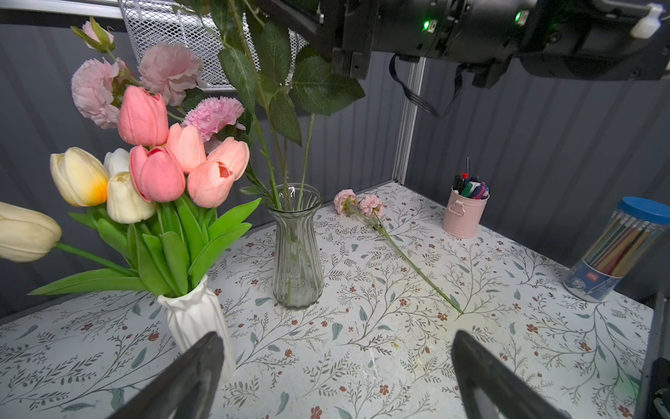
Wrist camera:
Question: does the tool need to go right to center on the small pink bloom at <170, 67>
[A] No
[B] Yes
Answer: [A] No

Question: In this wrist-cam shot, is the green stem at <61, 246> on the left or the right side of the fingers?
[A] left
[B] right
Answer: [A] left

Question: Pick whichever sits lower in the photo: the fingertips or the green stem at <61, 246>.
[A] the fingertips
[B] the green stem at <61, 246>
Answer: [A] the fingertips

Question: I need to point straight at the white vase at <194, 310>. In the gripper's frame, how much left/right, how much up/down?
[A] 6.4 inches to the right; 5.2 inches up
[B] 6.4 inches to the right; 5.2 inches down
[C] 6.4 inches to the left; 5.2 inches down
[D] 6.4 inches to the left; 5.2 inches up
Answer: [C] 6.4 inches to the left; 5.2 inches down

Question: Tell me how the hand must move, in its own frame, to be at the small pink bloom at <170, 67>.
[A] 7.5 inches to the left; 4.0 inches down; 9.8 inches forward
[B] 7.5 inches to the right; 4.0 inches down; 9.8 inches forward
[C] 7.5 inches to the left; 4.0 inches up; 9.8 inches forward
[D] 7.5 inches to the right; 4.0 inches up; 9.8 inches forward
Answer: [C] 7.5 inches to the left; 4.0 inches up; 9.8 inches forward

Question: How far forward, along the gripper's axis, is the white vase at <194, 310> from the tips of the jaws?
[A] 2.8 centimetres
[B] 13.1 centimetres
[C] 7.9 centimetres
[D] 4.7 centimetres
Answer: [B] 13.1 centimetres

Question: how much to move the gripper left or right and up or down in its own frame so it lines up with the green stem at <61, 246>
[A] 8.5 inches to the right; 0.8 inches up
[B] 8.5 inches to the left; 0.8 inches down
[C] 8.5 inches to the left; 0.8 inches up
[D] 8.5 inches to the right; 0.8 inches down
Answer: [B] 8.5 inches to the left; 0.8 inches down

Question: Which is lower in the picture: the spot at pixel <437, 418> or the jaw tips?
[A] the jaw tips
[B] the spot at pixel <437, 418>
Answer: [B] the spot at pixel <437, 418>

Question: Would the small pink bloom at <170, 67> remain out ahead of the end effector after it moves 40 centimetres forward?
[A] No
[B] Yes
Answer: [A] No

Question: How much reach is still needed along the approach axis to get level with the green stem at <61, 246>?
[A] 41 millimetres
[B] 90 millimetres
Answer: [B] 90 millimetres

